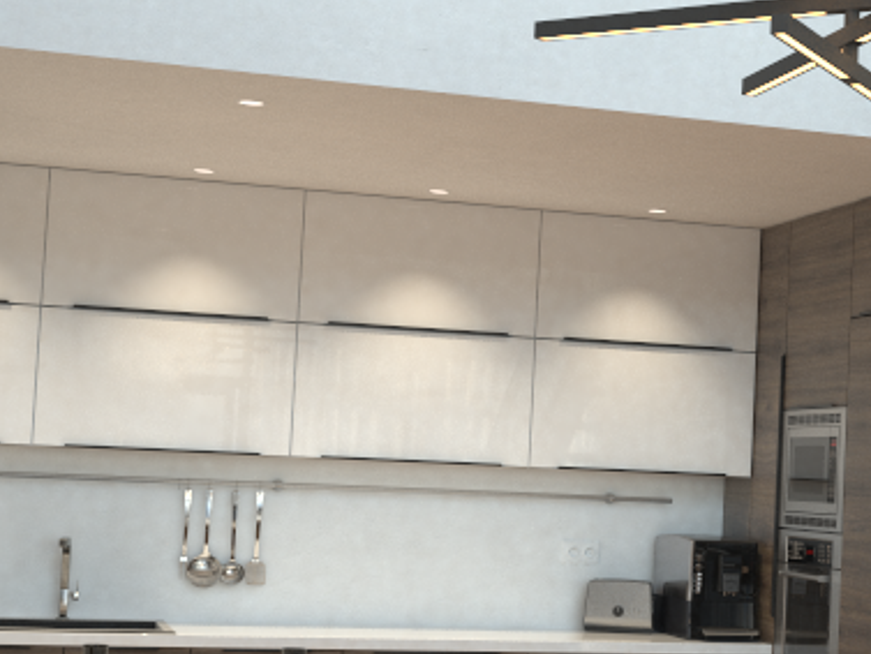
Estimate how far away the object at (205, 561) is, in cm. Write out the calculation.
Opposite edges: (207, 488), (207, 586)
Physical span ≈ 35.4 cm
Span in pixels = 586 − 488 = 98 px
Focal length ≈ 2050 px
Depth = focal length × physical span / span in pixels = 2050 × 35.4 / 98 = 740.5 cm
